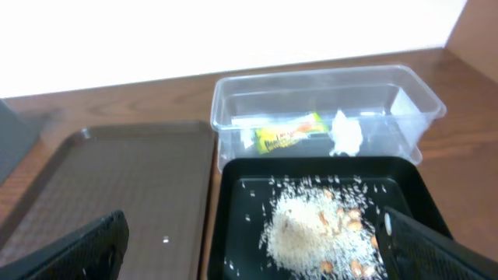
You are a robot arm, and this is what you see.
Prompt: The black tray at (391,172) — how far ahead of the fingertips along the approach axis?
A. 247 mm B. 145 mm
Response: A

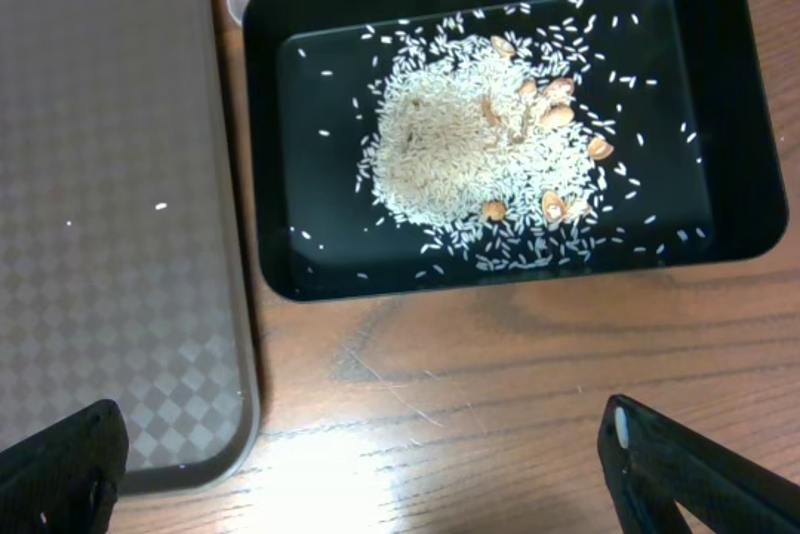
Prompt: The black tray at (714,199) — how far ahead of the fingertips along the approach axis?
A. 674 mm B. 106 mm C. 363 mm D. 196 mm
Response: D

